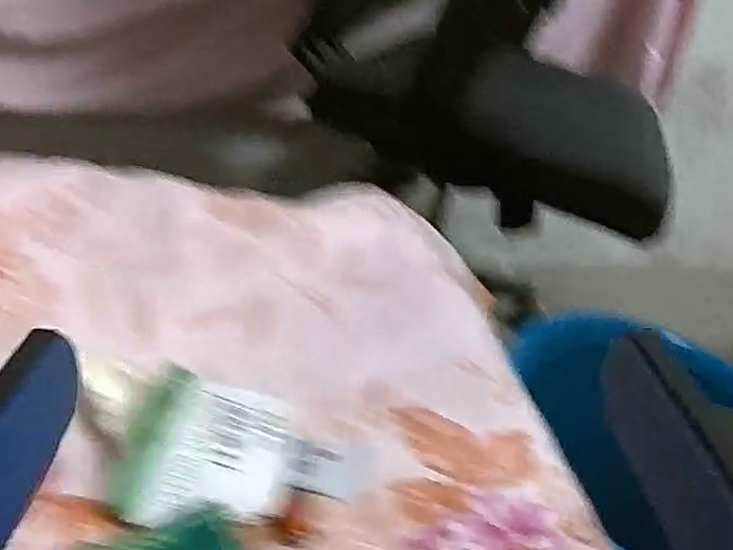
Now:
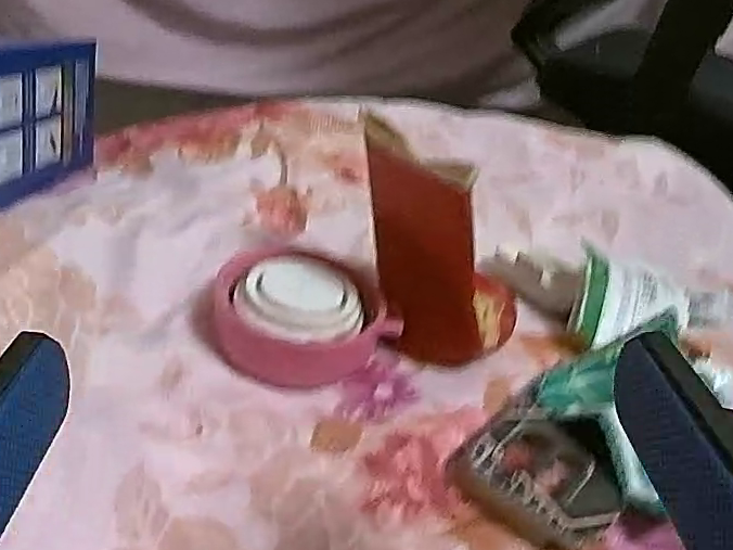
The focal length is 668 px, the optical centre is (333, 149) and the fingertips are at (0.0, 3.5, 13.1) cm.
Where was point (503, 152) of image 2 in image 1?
[145, 228]
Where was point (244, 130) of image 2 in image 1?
out of view
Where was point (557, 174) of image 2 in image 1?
[208, 255]
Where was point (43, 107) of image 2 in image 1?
out of view
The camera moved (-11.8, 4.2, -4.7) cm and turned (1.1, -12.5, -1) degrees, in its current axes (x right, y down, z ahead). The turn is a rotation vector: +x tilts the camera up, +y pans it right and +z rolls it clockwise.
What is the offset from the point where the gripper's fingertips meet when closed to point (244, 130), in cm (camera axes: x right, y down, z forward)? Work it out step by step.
In image 1: out of view, so can't triangulate
Estimated depth: about 36.0 cm
Right of the camera = (x - centre x) * depth / focal length = (244 - 333) * 36.0 / 668 = -4.8 cm
Down from the camera = (y - centre y) * depth / focal length = (130 - 149) * 36.0 / 668 = -1.0 cm
From the fingertips = (right, down, depth) - fingertips = (-4.8, -1.0, 36.0) - (0.0, 3.5, 13.1) = (-4.8, -4.5, 22.9) cm
Between the fingers? no
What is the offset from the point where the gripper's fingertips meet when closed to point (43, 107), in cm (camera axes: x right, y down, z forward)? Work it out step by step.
In image 1: out of view, so can't triangulate
Estimated depth: about 30.4 cm
Right of the camera: about -14.1 cm
Down from the camera: about -2.0 cm
From the fingertips = (right, down, depth) - fingertips = (-14.1, -2.0, 30.4) - (0.0, 3.5, 13.1) = (-14.1, -5.5, 17.3) cm
Between the fingers? no
